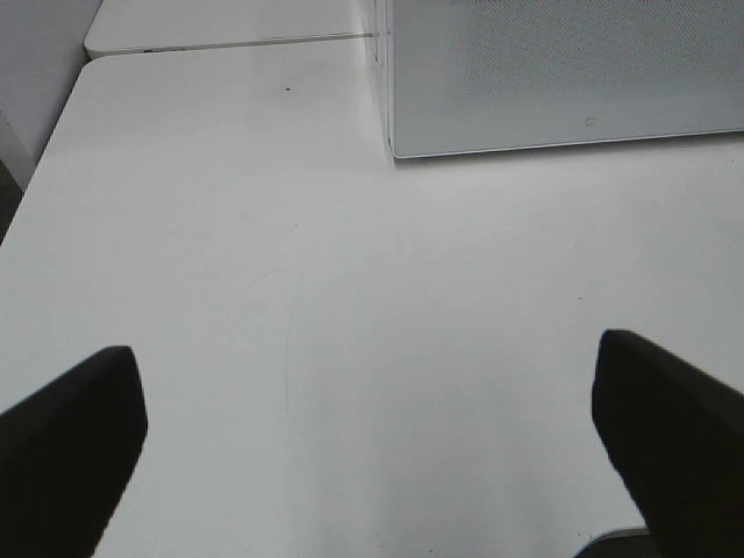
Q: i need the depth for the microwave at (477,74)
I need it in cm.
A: about 46.2 centimetres
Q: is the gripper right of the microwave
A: no
